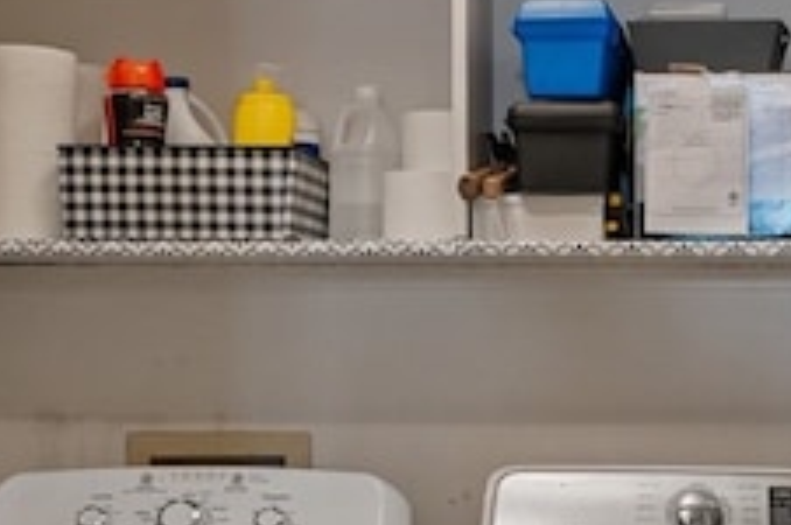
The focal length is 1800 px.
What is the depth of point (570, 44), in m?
2.512
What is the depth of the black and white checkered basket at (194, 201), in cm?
252.3
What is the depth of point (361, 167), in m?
2.664
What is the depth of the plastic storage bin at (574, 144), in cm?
251.8
